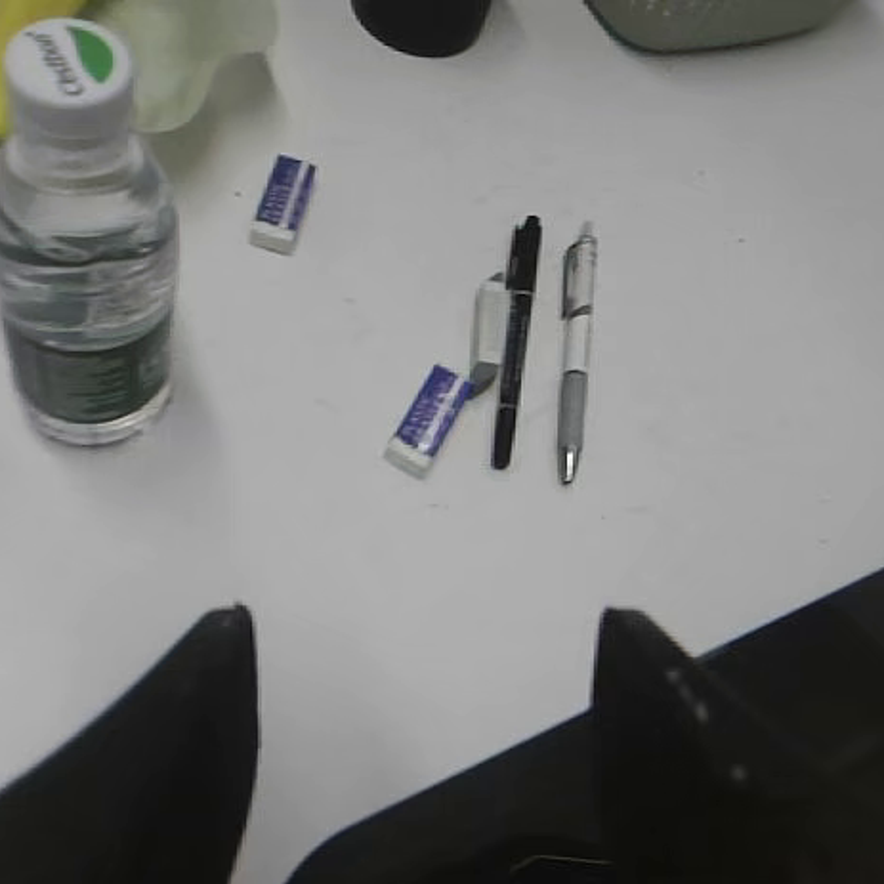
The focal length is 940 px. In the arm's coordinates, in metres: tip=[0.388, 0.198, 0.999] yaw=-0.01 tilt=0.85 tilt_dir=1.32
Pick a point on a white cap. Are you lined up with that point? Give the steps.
White cap: at (65, 65)
Going straight down, the gripper lands at: (229, 801)
Gap right in the image ~ -0.071 m
Gap up in the image ~ 0.156 m
Image right, in the arm's axes = (cos(yaw), sin(yaw)) = (cos(-0.01), sin(-0.01)) = (1.000, -0.010)
Image up, in the arm's axes = (-sin(yaw), cos(yaw)) = (0.010, 1.000)
Move = gap right * image right + gap up * image up = -0.071 * (1.000, -0.010) + 0.156 * (0.010, 1.000) = (-0.069, 0.157) m
New position = tip + move = (0.388, 0.198) + (-0.069, 0.157) = (0.319, 0.355) m
Length of the move = sqrt((-0.069)**2 + 0.157**2) = 0.171 m
Lined up (within 0.02 m)? 0.171 >= 0.02, so no
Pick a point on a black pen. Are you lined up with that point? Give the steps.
Black pen: at (527, 237)
Going straight down, the gripper lands at: (229, 801)
Gap right in the image ~ 0.120 m
Gap up in the image ~ 0.259 m
Image right, in the arm's axes = (cos(yaw), sin(yaw)) = (cos(-0.01), sin(-0.01)) = (1.000, -0.010)
Image up, in the arm's axes = (-sin(yaw), cos(yaw)) = (0.010, 1.000)
Move = gap right * image right + gap up * image up = 0.120 * (1.000, -0.010) + 0.259 * (0.010, 1.000) = (0.123, 0.258) m
New position = tip + move = (0.388, 0.198) + (0.123, 0.258) = (0.511, 0.456) m
Length of the move = sqrt(0.123**2 + 0.258**2) = 0.286 m
Lined up (within 0.02 m)? 0.286 >= 0.02, so no
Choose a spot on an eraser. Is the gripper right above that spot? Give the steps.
Eraser: at (291, 186)
Going straight down, the gripper lands at: (229, 801)
Gap right in the image ~ 0.003 m
Gap up in the image ~ 0.264 m
Image right, in the arm's axes = (cos(yaw), sin(yaw)) = (cos(-0.01), sin(-0.01)) = (1.000, -0.010)
Image up, in the arm's axes = (-sin(yaw), cos(yaw)) = (0.010, 1.000)
Move = gap right * image right + gap up * image up = 0.003 * (1.000, -0.010) + 0.264 * (0.010, 1.000) = (0.006, 0.264) m
New position = tip + move = (0.388, 0.198) + (0.006, 0.264) = (0.394, 0.462) m
Length of the move = sqrt(0.006**2 + 0.264**2) = 0.264 m
Lined up (within 0.02 m)? 0.264 >= 0.02, so no
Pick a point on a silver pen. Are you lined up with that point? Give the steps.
Silver pen: at (583, 252)
Going straight down, the gripper lands at: (229, 801)
Gap right in the image ~ 0.152 m
Gap up in the image ~ 0.260 m
Image right, in the arm's axes = (cos(yaw), sin(yaw)) = (cos(-0.01), sin(-0.01)) = (1.000, -0.010)
Image up, in the arm's axes = (-sin(yaw), cos(yaw)) = (0.010, 1.000)
Move = gap right * image right + gap up * image up = 0.152 * (1.000, -0.010) + 0.260 * (0.010, 1.000) = (0.155, 0.258) m
New position = tip + move = (0.388, 0.198) + (0.155, 0.258) = (0.543, 0.456) m
Length of the move = sqrt(0.155**2 + 0.258**2) = 0.301 m
Lined up (within 0.02 m)? 0.301 >= 0.02, so no
